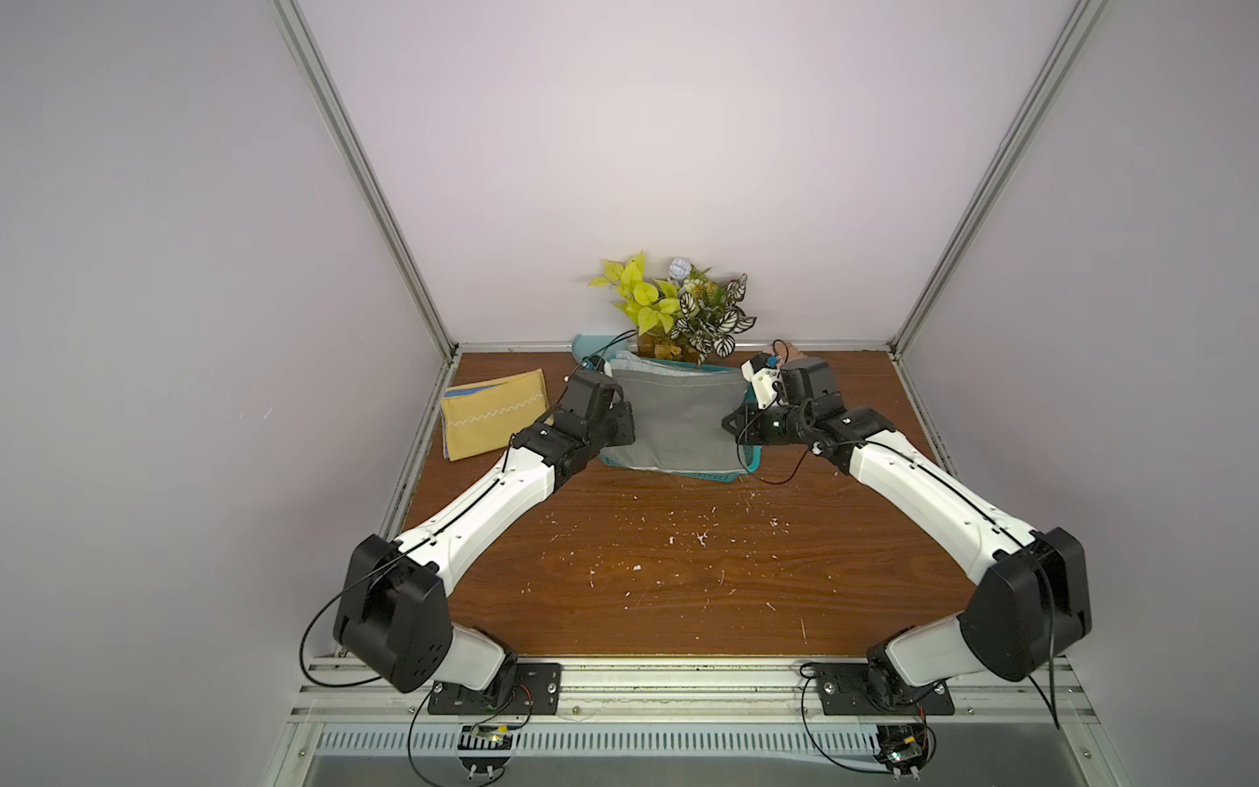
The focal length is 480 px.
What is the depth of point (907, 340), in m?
1.216
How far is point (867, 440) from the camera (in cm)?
56.6
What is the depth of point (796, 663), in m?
0.797
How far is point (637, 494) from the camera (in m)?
0.962
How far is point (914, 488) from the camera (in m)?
0.508
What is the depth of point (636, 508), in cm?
95.2
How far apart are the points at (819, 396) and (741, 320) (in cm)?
37.9
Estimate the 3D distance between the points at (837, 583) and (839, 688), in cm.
17.2
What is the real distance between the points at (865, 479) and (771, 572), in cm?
38.0
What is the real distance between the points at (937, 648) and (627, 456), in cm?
49.6
